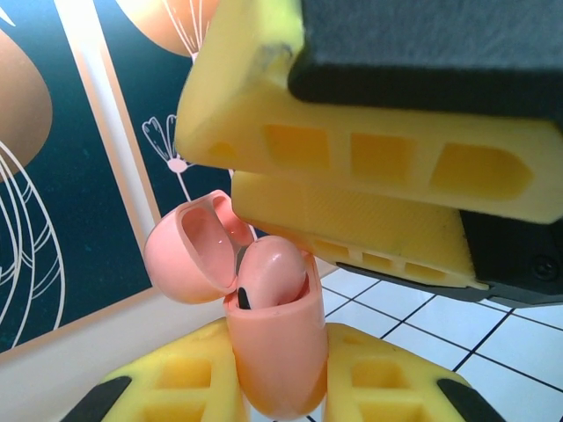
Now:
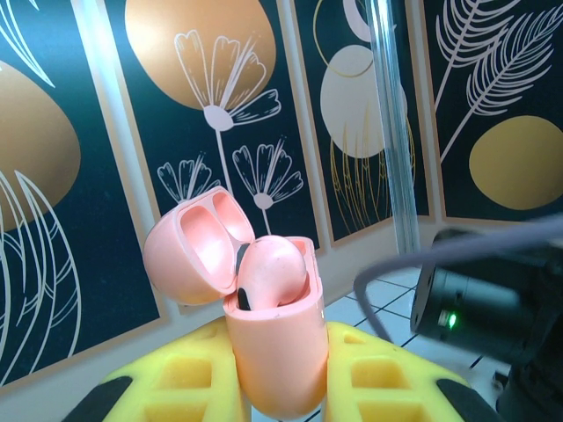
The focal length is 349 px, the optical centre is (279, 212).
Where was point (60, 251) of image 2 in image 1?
[36, 216]
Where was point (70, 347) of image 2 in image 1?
[56, 319]
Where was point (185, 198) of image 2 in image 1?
[174, 157]
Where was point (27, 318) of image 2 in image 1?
[5, 289]
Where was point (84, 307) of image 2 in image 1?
[67, 277]
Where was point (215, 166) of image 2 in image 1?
hidden
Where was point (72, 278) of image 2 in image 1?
[52, 245]
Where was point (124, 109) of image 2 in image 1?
[100, 55]
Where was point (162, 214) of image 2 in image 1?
[150, 176]
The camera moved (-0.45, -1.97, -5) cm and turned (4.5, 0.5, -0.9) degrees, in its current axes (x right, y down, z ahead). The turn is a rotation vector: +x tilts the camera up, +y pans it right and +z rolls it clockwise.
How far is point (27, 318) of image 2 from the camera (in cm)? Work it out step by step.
In image 1: (5, 289)
Lens distortion: small
Corrected for the turn = (5, 289) rotated by (-4.5, -0.5, 0.9) degrees = (-7, 314)
Parallax in x = -7 - 27 = -34 px
Pixels from centre = -7 - 279 = -286 px
Depth = (focal length * move right - pixels from centre * move ahead) / parallax = (349 * (-0.45) - (-286) * (-5)) / (-34) = (-157.05 - 1430) / (-34) = -1587.05 / (-34) = 46.7 cm
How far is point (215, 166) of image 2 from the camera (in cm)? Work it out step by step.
In image 1: hidden, so can't triangulate
Depth by eye: about 60.2 cm
